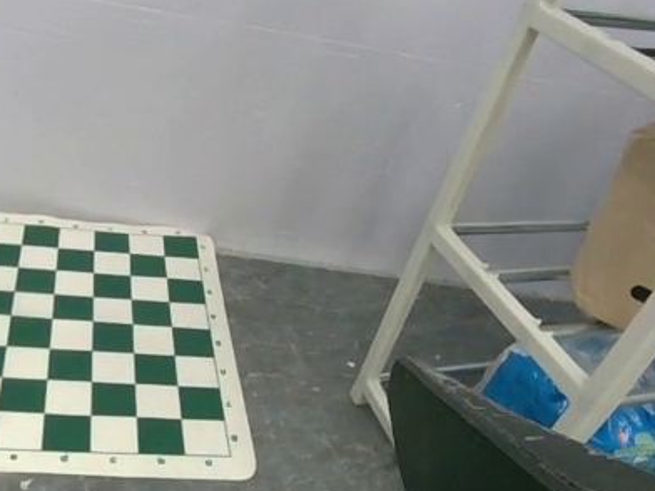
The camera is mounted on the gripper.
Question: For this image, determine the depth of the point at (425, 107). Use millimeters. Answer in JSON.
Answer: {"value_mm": 767}

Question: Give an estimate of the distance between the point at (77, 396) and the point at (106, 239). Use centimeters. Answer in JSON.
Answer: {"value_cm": 22.3}

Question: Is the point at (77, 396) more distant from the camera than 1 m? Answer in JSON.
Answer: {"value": false}

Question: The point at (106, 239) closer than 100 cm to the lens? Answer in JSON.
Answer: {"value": true}

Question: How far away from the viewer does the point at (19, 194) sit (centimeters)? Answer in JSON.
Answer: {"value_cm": 73.8}

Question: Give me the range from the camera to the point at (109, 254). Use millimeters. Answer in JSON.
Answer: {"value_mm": 721}

